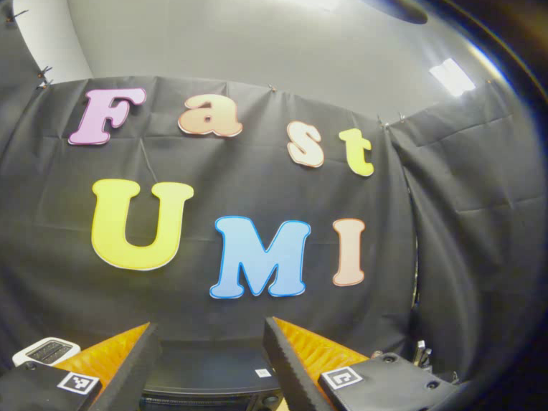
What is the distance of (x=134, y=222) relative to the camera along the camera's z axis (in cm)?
64.0

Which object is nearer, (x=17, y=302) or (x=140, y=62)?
(x=17, y=302)

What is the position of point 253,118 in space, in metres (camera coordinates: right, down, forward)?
(-0.068, -0.431, 0.945)

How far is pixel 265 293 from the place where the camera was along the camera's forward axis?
0.734 m

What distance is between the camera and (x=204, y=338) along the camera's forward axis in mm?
604

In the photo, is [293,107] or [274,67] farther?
[274,67]

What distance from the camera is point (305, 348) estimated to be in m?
0.100

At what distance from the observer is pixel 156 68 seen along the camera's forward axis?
6.082 ft

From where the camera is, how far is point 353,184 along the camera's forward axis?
1.037 m

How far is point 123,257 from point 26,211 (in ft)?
1.454

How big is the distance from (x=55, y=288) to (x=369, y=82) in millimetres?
3153

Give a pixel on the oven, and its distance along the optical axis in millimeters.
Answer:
(206, 384), 329 millimeters

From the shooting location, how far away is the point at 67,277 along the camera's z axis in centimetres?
46.6

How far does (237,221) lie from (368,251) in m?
0.606

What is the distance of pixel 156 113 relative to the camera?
78.2 cm

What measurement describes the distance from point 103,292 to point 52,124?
83.7 centimetres

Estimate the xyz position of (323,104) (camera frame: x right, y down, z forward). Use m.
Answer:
(0.317, -0.636, 1.172)

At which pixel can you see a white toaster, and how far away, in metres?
(46, 349), 0.241 metres

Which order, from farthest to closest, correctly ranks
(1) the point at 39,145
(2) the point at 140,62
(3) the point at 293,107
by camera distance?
(2) the point at 140,62
(3) the point at 293,107
(1) the point at 39,145
